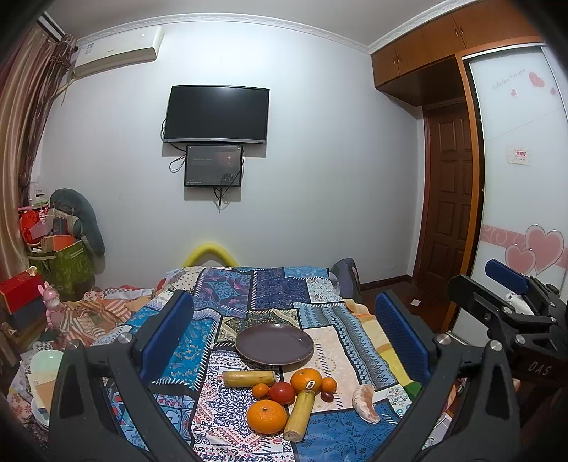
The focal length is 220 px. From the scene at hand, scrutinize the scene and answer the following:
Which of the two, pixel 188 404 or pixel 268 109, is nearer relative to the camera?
pixel 188 404

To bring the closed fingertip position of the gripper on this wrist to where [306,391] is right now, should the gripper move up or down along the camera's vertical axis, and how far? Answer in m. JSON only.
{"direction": "down", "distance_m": 0.269}

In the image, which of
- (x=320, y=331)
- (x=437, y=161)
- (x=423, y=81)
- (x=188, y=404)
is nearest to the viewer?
(x=188, y=404)

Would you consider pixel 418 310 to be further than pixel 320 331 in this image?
Yes

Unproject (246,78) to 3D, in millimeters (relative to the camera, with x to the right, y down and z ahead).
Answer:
(-299, -1169, 1389)

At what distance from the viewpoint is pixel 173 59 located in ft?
3.840

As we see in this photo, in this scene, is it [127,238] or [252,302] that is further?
[127,238]

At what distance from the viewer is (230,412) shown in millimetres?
286

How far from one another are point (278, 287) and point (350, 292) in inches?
40.39

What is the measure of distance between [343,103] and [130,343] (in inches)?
81.07

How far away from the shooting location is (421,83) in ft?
4.464

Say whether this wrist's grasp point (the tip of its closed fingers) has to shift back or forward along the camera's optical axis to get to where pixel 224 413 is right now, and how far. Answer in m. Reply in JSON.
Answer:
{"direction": "forward", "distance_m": 0.153}

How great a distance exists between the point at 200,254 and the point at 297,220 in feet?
2.612

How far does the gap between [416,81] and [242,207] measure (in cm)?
191.7

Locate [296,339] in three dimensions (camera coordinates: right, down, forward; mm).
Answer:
(32, 294, 530)

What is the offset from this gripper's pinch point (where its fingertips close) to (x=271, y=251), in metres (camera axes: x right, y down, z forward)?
(-0.100, 0.139, 1.579)

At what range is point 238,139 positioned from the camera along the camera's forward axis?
55.63 inches

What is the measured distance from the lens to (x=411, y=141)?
6.476 feet

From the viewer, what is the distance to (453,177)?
64.00 inches

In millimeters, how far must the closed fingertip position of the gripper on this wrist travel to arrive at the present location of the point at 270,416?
290

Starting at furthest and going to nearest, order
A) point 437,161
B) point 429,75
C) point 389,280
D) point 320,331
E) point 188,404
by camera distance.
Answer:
1. point 389,280
2. point 437,161
3. point 429,75
4. point 320,331
5. point 188,404

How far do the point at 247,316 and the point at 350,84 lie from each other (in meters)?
2.041

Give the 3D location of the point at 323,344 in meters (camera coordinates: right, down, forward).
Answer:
(0.102, 0.305, 0.513)

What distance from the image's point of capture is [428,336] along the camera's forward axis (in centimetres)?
7.0

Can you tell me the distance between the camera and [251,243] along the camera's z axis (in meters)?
1.647

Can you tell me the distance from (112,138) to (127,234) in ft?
2.470

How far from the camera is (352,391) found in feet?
1.159
